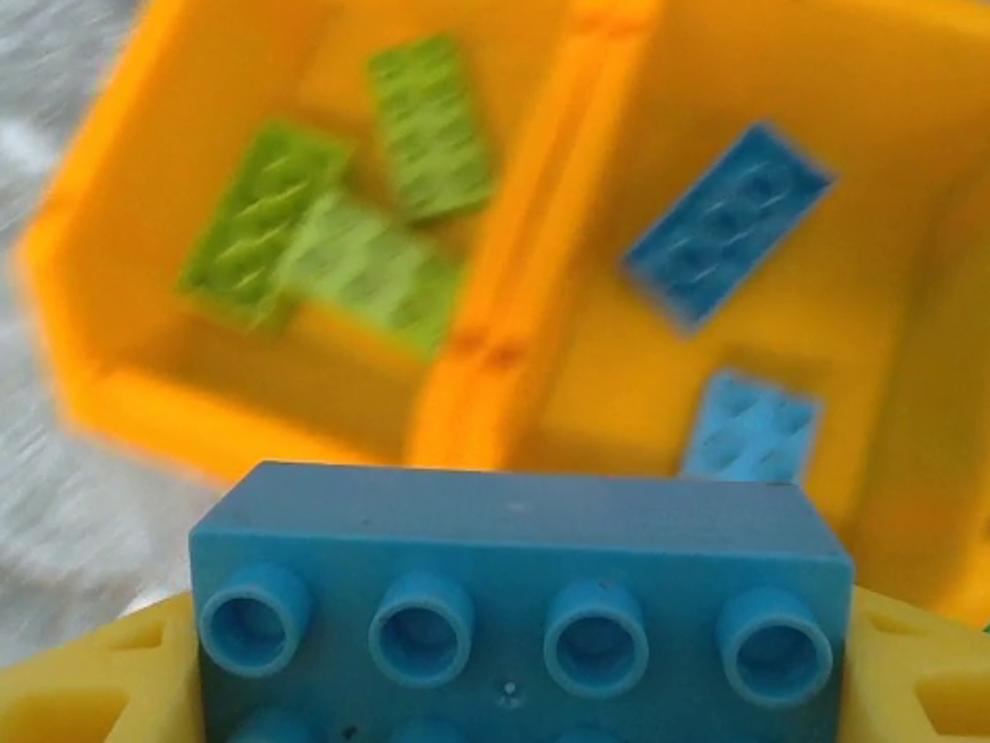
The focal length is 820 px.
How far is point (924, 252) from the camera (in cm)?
25.8
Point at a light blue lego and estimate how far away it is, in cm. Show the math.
Position in the image: (756, 430)
Edge pixels: (695, 419), (810, 452)
Apparent size = sqrt((810 - 695)^2 + (452 - 419)^2) = 120 px
Actual size: about 3.3 cm
Distance from the camera = focal length * actual size / apparent size = 820 * 3.3 / 120 = 22.6 cm
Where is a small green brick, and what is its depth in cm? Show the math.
Position in the image: (430, 132)
Edge pixels: (381, 143), (476, 116)
Apparent size = sqrt((476 - 381)^2 + (143 - 116)^2) = 99 px
Actual size: about 3.3 cm
Distance from the camera = focal length * actual size / apparent size = 820 * 3.3 / 99 = 27.3 cm
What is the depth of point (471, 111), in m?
0.276
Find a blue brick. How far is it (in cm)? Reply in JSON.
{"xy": [440, 649], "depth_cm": 7.4}
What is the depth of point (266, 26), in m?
0.256
